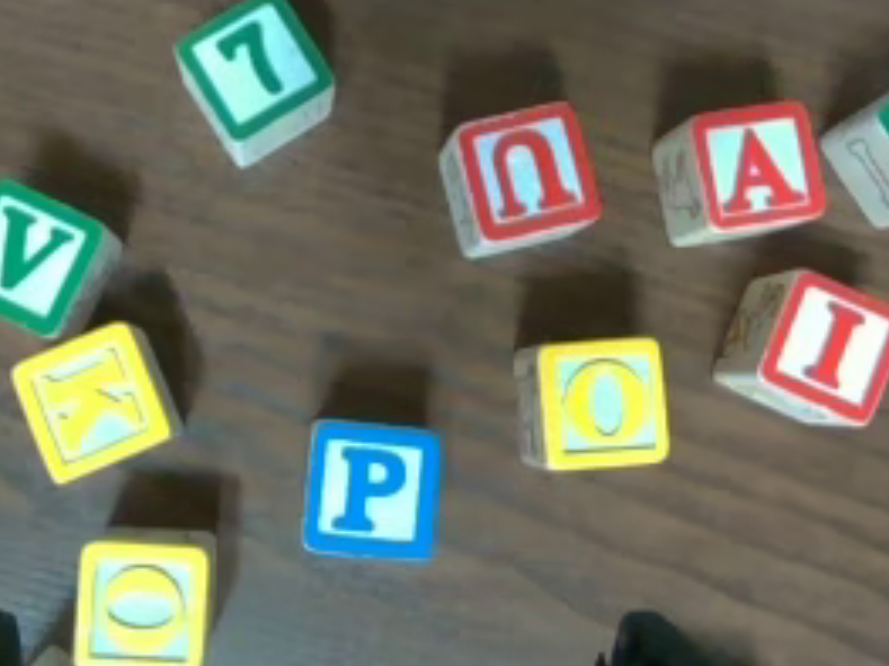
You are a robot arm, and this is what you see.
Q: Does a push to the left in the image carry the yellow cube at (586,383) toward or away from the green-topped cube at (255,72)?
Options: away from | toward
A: toward
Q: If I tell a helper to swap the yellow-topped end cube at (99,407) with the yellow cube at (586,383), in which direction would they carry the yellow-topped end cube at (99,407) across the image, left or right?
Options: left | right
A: right
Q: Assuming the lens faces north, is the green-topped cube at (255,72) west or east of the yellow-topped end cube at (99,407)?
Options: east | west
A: east
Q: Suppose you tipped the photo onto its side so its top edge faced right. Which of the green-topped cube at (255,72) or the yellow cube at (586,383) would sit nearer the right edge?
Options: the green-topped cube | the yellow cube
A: the green-topped cube
